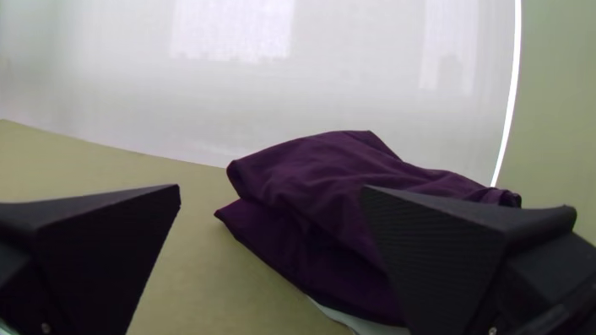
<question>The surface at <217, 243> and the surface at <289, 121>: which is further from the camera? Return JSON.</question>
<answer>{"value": "surface at <289, 121>"}</answer>
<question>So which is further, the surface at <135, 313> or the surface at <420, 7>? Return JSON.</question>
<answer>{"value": "surface at <420, 7>"}</answer>
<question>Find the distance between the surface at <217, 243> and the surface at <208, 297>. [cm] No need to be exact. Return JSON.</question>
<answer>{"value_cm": 9}</answer>
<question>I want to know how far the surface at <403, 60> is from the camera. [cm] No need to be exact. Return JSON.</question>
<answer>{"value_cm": 61}</answer>
